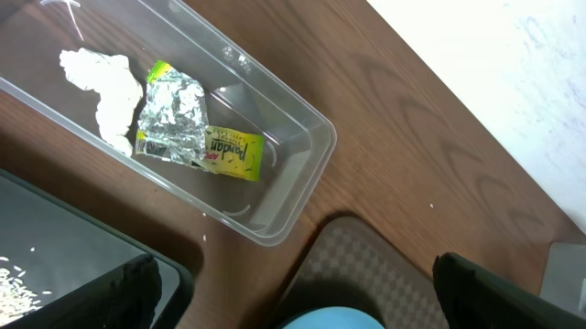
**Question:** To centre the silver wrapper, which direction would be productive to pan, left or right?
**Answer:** Left.

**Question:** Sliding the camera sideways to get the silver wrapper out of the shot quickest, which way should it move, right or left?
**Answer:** Right.

